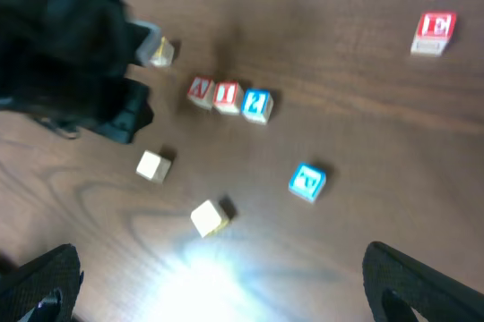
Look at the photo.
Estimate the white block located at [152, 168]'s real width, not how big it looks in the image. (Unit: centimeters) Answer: 3.8
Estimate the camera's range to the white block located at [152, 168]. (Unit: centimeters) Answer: 39.4
